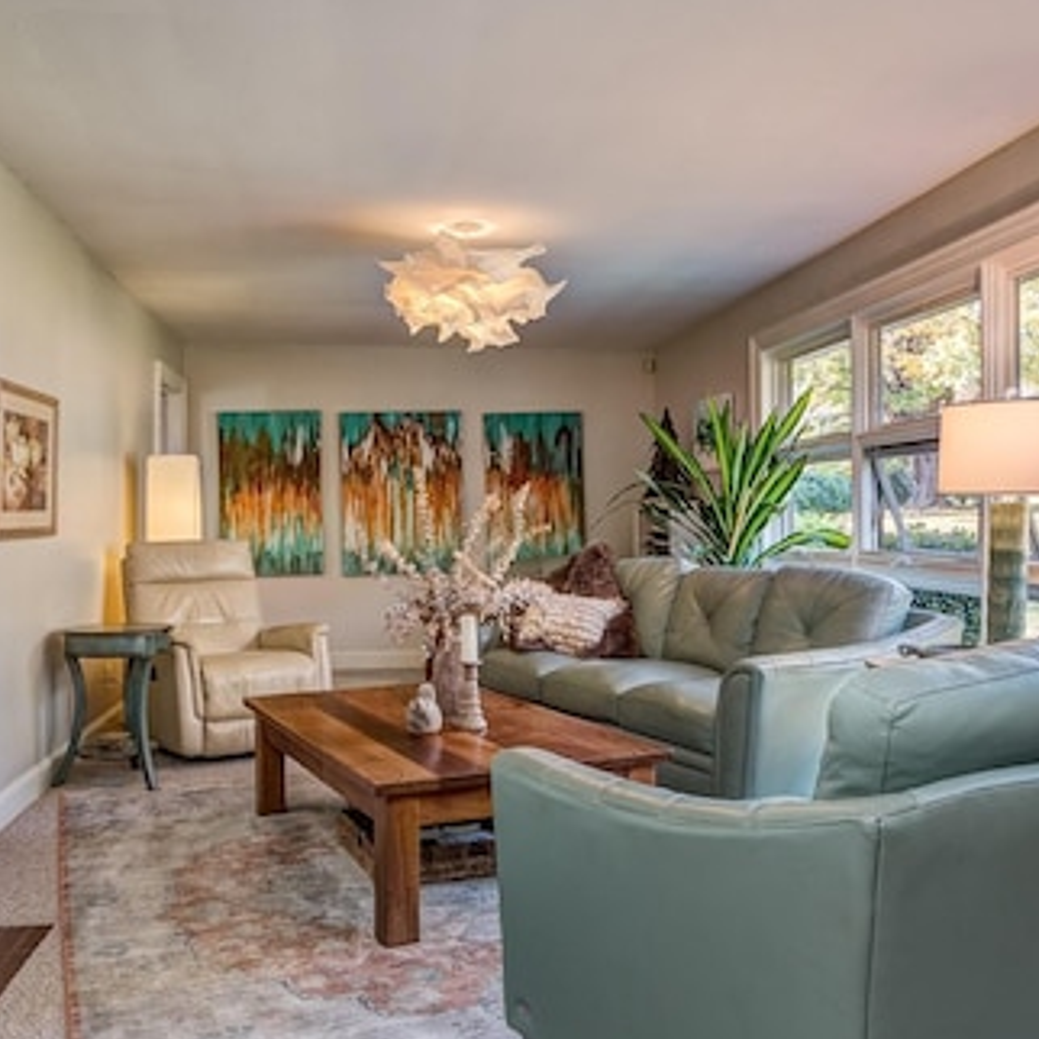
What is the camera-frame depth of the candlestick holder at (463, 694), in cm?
315.0
